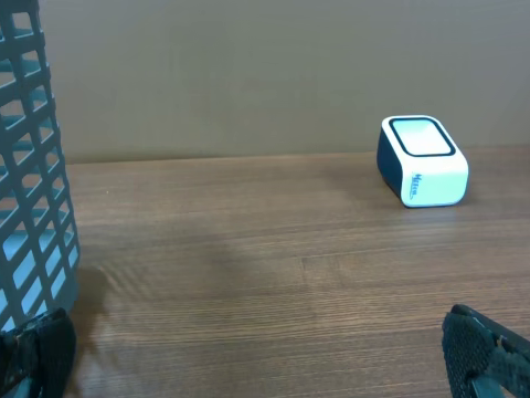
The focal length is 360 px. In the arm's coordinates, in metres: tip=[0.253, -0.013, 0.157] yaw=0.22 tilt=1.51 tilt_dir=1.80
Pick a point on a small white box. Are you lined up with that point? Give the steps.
Small white box: at (422, 165)
Going straight down, the gripper lands: below the picture
Error right in the picture ≈ 0.199 m
Error up in the picture ≈ 0.347 m
Picture right, in the arm's axes = (cos(yaw), sin(yaw)) = (cos(0.22), sin(0.22)) = (0.976, 0.218)
Picture up, in the arm's axes = (-sin(yaw), cos(yaw)) = (-0.218, 0.976)
Move = error right * picture right + error up * picture up = 0.199 * (0.976, 0.218) + 0.347 * (-0.218, 0.976) = (0.119, 0.382) m
New position = tip + move = (0.253, -0.013) + (0.119, 0.382) = (0.372, 0.369) m
Length of the move = sqrt(0.119^2 + 0.382^2) = 0.400 m
Lined up (within 0.02 m)? 0.400 >= 0.02, so no
